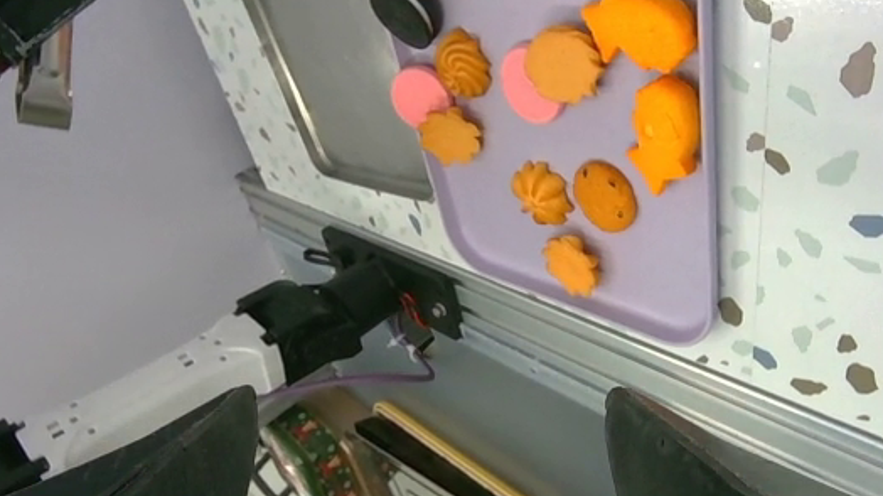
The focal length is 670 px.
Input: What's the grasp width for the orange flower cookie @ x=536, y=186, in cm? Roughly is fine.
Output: 4
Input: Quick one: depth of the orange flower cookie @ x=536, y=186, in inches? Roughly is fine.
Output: 16
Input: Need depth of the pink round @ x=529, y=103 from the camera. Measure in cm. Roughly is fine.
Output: 37
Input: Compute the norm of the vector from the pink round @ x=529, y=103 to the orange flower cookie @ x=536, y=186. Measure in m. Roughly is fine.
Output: 0.05
